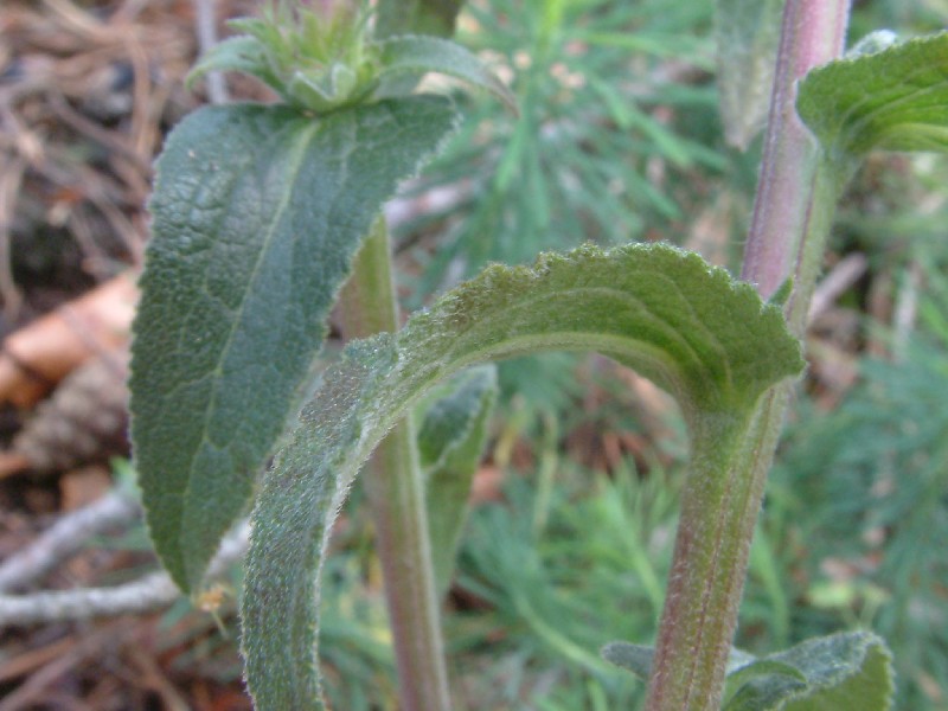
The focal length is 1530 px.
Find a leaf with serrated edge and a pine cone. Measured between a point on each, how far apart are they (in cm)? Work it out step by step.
Leaf with serrated edge: at (249, 293), depth ≈ 18.4 cm
Pine cone: at (79, 417), depth ≈ 34.9 cm
Offset across the image ≈ 6.7 cm
Depth offset = 34.9 - 18.4 = 16.5 cm
Distance = √(offset across the image² + depth offset²) = √(6.7² + 16.5²) = 17.8 cm
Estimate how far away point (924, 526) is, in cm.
32.0
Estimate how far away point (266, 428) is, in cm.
18.3
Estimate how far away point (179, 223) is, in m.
0.185
